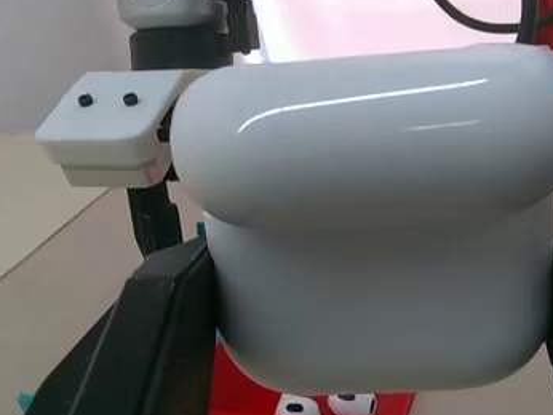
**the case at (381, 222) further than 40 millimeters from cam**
yes

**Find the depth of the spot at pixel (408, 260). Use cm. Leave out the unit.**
9

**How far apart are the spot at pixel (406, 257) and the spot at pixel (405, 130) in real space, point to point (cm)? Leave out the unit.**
2

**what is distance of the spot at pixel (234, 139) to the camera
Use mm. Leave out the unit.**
76

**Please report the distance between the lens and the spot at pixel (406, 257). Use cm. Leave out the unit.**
9

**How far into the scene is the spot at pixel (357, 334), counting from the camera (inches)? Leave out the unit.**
4

